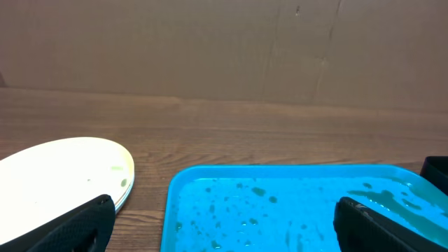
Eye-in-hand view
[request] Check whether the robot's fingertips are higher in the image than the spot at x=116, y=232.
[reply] Yes.
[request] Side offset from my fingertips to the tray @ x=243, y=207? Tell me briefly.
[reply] Estimate: 2.5 cm to the right.
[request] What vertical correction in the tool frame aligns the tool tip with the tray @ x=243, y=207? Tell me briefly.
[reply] Offset is 15.8 cm down.
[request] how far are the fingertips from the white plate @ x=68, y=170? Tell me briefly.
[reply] Approximately 31.9 cm.
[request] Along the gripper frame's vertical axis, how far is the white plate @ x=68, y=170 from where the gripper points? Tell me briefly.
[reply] You'd move 12.6 cm down.
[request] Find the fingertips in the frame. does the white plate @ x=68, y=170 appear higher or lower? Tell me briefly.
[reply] The white plate @ x=68, y=170 is higher in the frame.
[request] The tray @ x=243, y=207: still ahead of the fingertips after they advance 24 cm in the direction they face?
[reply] No.
